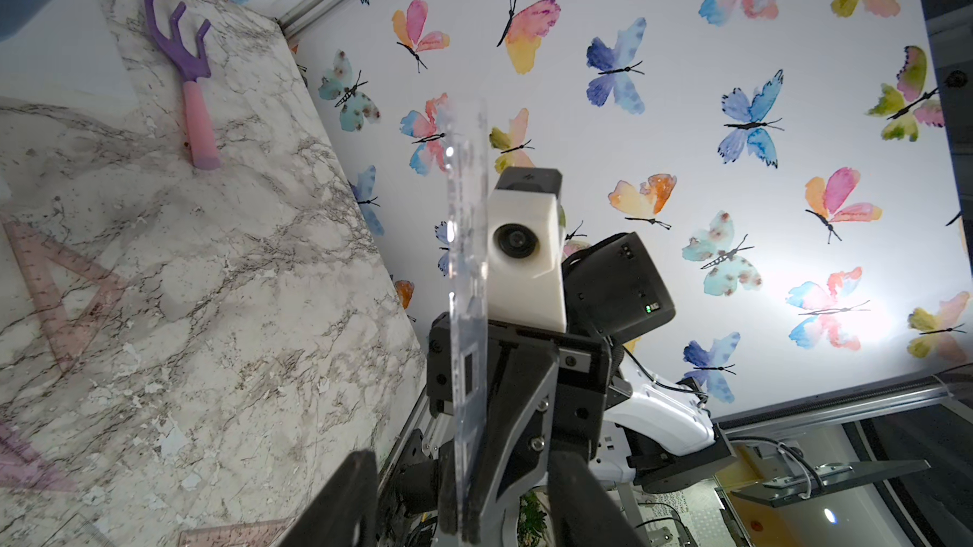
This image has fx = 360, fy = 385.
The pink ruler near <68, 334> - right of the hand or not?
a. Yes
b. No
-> b.
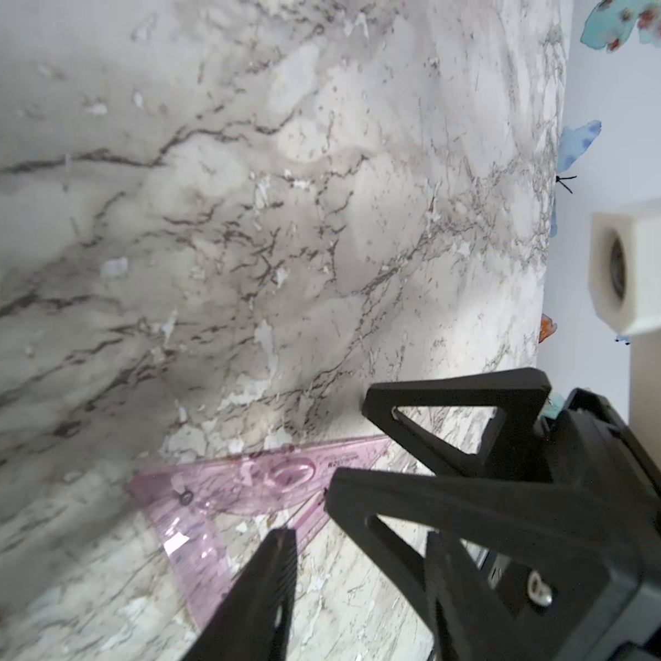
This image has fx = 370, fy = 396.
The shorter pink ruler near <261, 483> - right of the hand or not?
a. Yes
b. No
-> b.
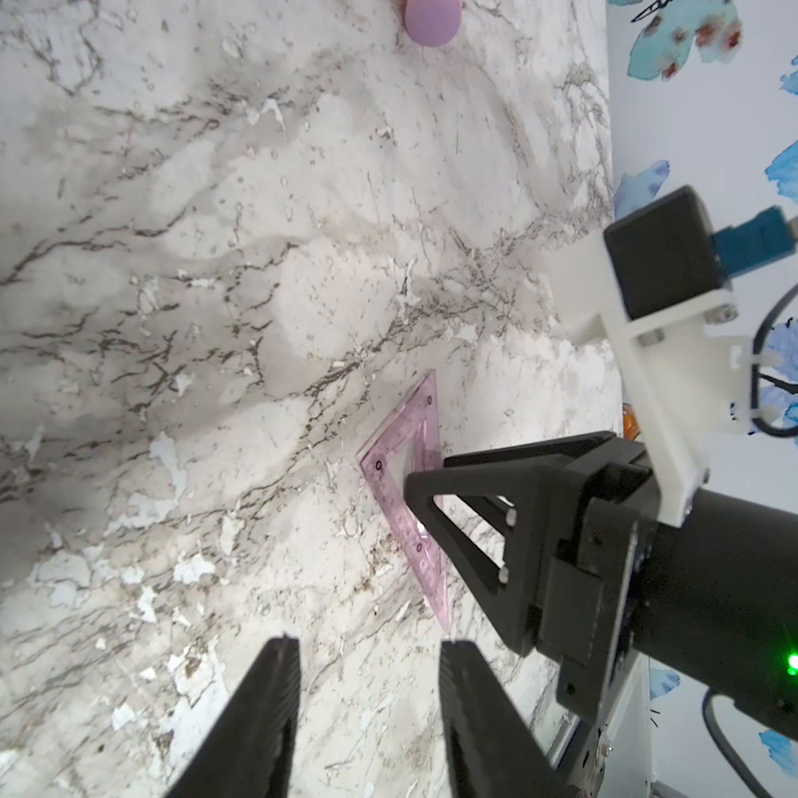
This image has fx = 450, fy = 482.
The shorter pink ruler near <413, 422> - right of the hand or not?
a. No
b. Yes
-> b.
